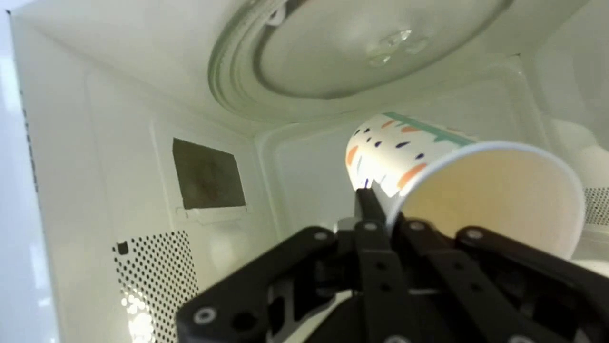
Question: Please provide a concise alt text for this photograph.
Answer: Gripper at a patterned cup inside a microwave

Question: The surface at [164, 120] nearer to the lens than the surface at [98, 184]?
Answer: No.

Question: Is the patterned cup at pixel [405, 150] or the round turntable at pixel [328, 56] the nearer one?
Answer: The patterned cup.

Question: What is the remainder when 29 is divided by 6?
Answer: Five

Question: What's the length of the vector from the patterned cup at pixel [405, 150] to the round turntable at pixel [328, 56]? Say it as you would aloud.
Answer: Eleven centimetres.

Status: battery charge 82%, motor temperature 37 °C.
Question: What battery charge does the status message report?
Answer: The reported battery charge is 82%.

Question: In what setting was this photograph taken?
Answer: The interior of a white microwave oven

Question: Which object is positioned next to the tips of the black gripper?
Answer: A patterned cup

